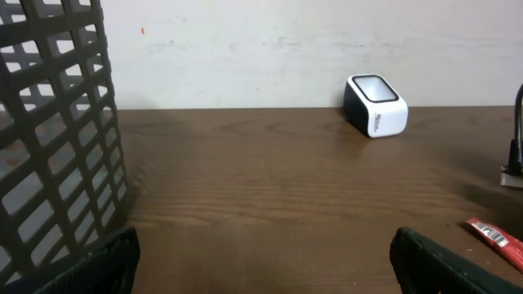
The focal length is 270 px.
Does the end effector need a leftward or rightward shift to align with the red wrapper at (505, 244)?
right
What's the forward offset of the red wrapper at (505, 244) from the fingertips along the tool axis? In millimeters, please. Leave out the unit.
141
